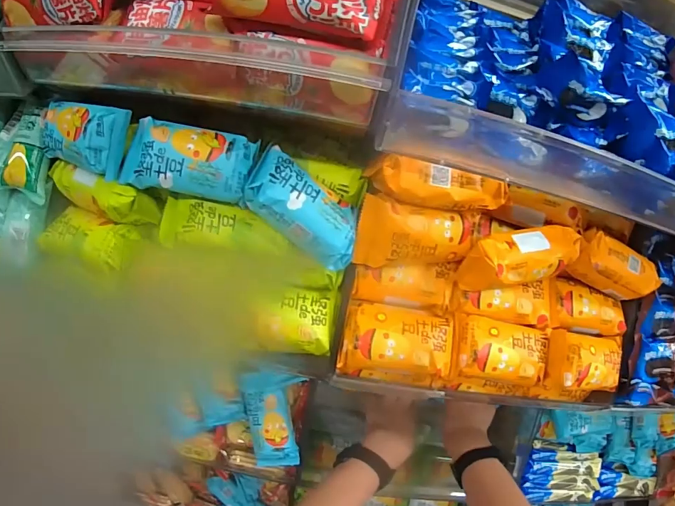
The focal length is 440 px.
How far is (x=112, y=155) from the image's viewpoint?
307mm

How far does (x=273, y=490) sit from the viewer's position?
61.4cm

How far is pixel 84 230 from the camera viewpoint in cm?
33.6

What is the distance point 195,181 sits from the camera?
31.8 cm

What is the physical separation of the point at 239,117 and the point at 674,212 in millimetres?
383

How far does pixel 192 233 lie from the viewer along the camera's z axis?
13.14 inches

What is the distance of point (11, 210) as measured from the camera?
33.1cm

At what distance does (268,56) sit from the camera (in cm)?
24.1

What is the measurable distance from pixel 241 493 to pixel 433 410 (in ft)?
1.091

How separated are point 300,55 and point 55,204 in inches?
11.67

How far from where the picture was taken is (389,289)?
377mm

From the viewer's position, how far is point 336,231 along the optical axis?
33.5cm

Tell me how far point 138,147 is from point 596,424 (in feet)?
2.116

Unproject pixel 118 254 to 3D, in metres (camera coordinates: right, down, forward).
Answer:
(-0.186, 0.000, 0.338)

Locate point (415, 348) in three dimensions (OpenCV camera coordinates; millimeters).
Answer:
(64, 80, 358)

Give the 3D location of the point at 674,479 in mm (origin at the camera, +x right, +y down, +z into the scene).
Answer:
(562, 390, 509)

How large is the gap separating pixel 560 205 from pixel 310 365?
32.3cm
